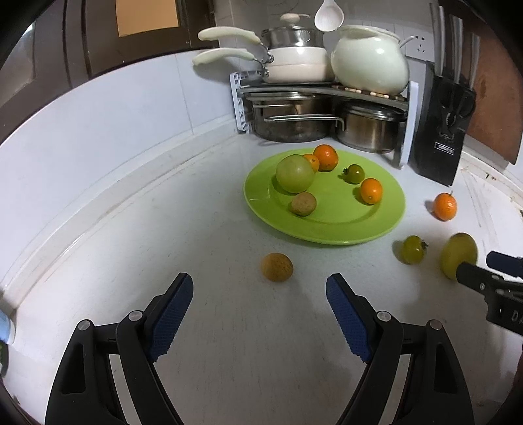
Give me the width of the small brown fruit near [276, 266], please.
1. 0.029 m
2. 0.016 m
1
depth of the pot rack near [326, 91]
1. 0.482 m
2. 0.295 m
2
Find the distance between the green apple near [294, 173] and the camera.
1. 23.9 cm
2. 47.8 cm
1
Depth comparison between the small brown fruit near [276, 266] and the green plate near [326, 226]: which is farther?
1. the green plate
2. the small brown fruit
1
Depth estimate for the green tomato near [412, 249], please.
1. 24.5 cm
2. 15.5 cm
2
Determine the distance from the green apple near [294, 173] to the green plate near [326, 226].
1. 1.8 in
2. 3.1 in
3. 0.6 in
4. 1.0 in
2
